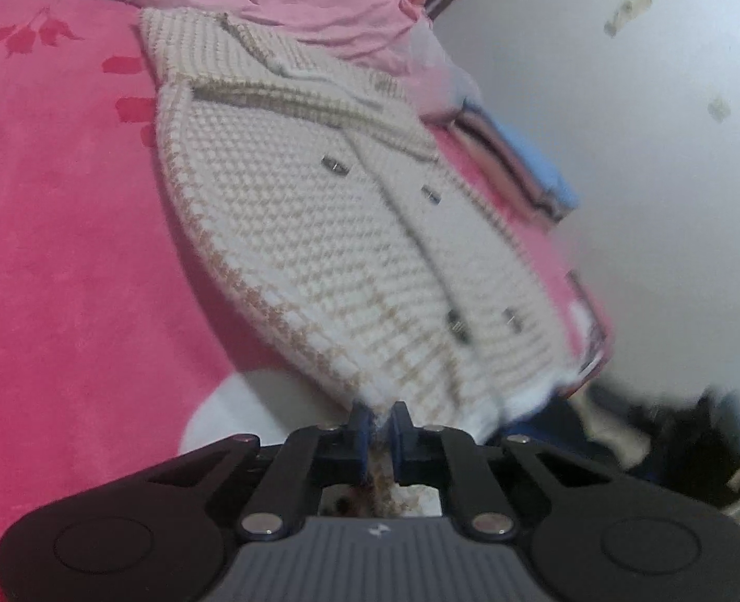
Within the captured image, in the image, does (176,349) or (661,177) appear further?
(661,177)

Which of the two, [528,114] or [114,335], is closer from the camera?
[114,335]

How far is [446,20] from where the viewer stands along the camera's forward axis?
1.767m

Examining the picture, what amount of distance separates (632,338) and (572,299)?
1.006 m

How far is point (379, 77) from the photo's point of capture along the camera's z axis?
57.7 centimetres

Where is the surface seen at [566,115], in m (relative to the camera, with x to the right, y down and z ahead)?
(0.857, -0.826, 1.421)

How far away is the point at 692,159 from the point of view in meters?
1.072

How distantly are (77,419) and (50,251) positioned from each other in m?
0.083

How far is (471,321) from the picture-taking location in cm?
30.7

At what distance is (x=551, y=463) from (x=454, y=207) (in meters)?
0.436

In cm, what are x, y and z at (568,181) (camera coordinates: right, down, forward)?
(84.4, -52.0, 146.2)

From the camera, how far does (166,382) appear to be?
0.145 metres

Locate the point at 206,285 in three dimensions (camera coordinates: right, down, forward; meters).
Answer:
(-0.084, -0.008, 0.188)

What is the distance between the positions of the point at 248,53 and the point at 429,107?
0.416 meters

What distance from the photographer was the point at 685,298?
1.169 m

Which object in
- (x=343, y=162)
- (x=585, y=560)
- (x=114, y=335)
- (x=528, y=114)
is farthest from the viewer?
(x=528, y=114)

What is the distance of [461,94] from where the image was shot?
77.6cm

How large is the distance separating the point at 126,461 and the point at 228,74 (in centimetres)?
33.4

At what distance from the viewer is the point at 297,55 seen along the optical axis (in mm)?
433

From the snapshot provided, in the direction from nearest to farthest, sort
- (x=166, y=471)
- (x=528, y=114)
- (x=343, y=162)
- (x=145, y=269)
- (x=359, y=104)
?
(x=166, y=471), (x=145, y=269), (x=343, y=162), (x=359, y=104), (x=528, y=114)

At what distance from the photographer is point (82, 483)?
0.098 meters

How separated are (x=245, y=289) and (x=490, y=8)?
7.273 feet

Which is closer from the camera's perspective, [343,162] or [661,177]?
[343,162]
